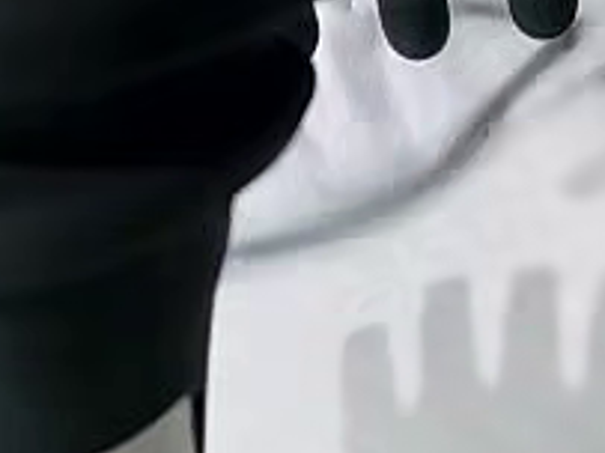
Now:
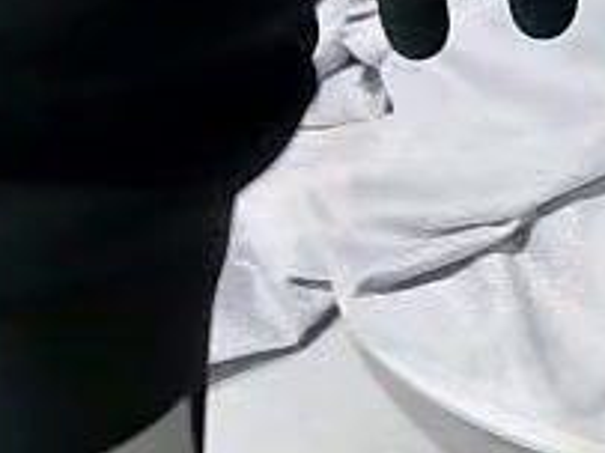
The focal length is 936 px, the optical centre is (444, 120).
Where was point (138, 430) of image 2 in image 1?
on the gripper
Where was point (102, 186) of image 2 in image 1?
on the gripper
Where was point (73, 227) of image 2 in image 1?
on the gripper
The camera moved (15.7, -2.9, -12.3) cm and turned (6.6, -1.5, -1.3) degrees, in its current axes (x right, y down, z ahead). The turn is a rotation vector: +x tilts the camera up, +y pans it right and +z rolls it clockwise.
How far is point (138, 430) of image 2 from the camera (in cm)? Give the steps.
In image 1: it moves with the camera, so can't triangulate
Estimated depth ≈ 6.3 cm
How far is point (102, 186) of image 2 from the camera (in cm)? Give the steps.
In image 1: it moves with the camera, so can't triangulate
Estimated depth ≈ 5.3 cm
